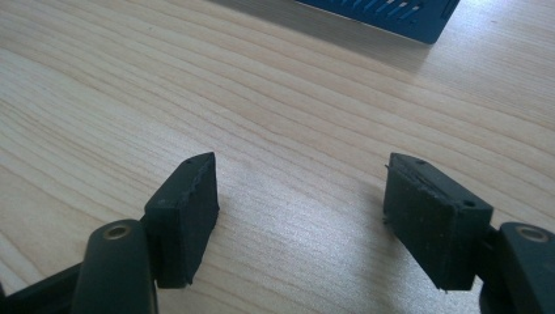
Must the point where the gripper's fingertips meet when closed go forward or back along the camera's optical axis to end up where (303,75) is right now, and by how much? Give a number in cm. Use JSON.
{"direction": "forward", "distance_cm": 3.1}

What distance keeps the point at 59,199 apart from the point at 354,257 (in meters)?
0.114

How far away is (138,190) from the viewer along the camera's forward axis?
0.369ft

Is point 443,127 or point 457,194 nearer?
point 457,194

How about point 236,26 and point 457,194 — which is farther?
point 236,26

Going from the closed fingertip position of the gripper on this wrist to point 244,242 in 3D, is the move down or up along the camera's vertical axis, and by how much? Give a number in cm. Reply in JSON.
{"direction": "down", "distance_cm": 2.4}

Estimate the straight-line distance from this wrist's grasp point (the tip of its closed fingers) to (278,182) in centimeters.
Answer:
0.9

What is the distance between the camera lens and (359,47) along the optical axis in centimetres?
15.3

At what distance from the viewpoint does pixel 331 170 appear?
116 mm

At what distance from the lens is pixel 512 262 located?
0.178 ft

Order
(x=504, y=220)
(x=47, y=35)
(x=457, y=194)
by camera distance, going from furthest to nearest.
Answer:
(x=47, y=35)
(x=504, y=220)
(x=457, y=194)

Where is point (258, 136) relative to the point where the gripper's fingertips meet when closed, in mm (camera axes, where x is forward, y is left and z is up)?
(12, 17, 15)

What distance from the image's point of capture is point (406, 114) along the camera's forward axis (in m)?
0.131

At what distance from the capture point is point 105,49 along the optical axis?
0.153 m

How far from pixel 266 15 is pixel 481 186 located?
0.141 meters

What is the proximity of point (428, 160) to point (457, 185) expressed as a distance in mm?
51

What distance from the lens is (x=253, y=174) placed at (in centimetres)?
11.6

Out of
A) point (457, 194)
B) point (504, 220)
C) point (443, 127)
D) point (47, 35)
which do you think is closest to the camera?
point (457, 194)

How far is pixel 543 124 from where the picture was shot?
127mm

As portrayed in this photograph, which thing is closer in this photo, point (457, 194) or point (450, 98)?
point (457, 194)

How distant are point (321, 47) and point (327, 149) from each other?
6.4 centimetres

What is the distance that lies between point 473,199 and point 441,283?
2.1 cm

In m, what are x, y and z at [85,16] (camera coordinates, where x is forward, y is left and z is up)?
(0.168, 0.114, 0.084)

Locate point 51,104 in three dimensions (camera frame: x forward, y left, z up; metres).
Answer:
(0.135, 0.108, 0.025)

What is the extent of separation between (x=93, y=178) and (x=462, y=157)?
0.502ft

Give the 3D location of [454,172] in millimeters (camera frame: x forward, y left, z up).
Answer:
(116, -73, -6)

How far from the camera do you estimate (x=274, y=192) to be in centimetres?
11.2
